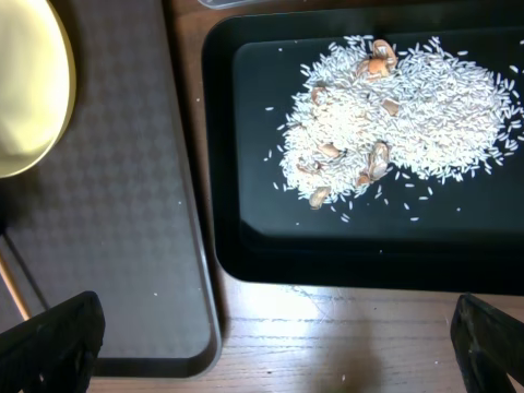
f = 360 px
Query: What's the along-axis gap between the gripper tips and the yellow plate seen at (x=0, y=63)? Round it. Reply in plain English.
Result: The forward offset of the yellow plate seen at (x=0, y=63) from the gripper's fingertips along the gripper's pointing direction is 24 cm.
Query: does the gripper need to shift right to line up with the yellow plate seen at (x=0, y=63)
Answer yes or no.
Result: no
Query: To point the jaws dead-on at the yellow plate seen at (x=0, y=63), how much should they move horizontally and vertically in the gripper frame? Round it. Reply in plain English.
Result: Aligning the claw with the yellow plate seen at (x=0, y=63) in the tool frame takes 23 cm left and 5 cm up.
